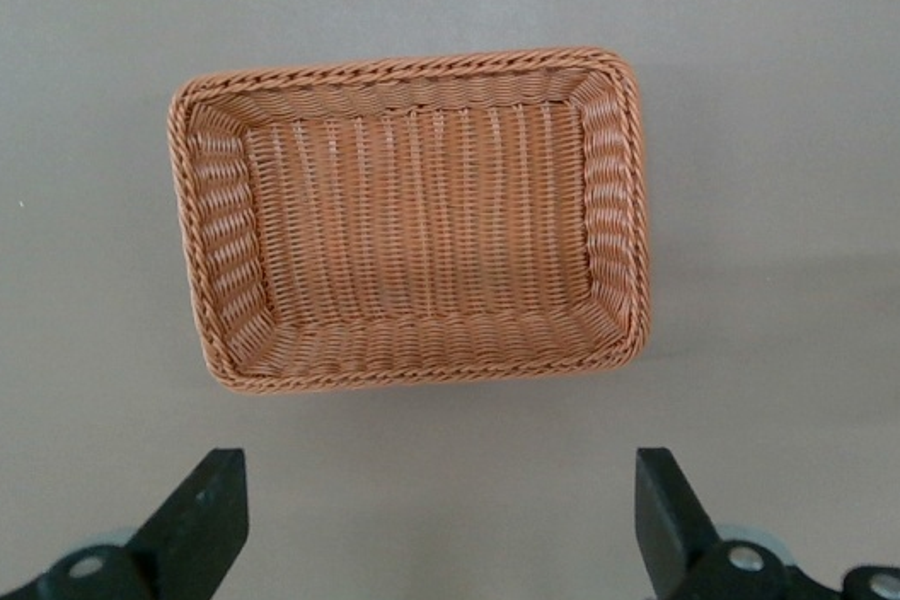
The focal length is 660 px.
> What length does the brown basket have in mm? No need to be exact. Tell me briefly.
Roughly 338 millimeters.
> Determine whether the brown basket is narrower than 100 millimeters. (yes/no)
No.
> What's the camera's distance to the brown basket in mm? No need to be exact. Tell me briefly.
545 millimeters.
